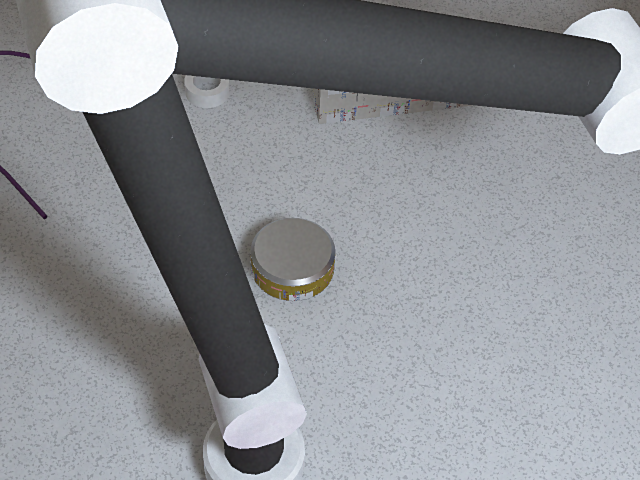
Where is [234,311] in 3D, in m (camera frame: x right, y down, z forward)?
(-0.058, 0.048, 0.750)

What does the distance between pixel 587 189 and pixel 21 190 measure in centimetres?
61.0

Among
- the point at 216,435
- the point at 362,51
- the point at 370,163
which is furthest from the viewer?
the point at 370,163

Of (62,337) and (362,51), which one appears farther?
(62,337)

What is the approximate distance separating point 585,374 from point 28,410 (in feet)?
1.732

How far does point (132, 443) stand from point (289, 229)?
0.265 metres

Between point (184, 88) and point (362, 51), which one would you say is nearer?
point (362, 51)

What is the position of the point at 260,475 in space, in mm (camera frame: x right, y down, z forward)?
(-51, 203, 953)

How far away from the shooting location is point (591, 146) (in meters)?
1.248

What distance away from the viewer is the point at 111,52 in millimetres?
521

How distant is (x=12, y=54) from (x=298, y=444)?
0.621 m

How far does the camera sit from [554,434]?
1026 millimetres

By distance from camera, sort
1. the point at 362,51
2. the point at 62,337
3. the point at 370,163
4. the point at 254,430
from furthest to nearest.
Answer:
1. the point at 370,163
2. the point at 62,337
3. the point at 254,430
4. the point at 362,51

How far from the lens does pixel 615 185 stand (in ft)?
3.982

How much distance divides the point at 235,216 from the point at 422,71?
1.825ft

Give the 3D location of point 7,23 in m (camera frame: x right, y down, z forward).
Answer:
(-0.378, -0.262, 1.340)

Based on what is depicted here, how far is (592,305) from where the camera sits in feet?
3.660

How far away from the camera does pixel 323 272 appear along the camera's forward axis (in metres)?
1.089

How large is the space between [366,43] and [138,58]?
14.1cm

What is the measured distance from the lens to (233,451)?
0.931 m

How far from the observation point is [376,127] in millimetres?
1255

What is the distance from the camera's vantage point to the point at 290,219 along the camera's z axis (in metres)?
1.125

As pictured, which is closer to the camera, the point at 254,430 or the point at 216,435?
the point at 254,430
